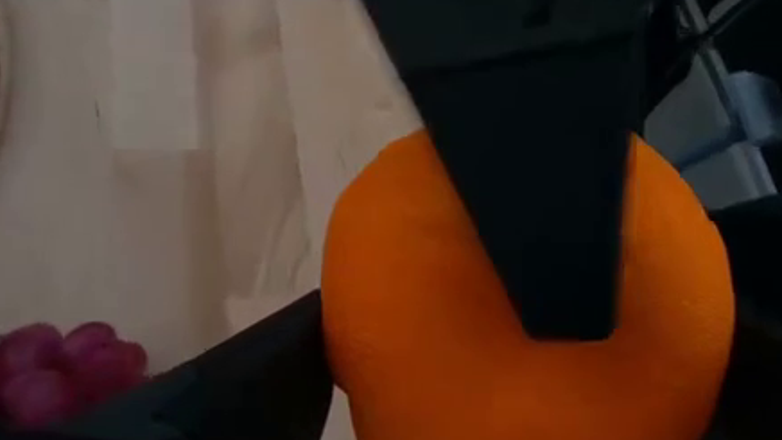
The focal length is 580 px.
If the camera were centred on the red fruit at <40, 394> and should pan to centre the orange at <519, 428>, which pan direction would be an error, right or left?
left
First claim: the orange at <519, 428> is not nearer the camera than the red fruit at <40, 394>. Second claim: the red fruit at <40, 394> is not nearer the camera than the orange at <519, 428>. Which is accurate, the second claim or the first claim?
the second claim
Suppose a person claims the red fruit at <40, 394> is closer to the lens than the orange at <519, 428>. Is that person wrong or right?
wrong
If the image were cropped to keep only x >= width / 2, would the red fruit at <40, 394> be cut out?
yes
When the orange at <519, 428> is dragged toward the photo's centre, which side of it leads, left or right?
left
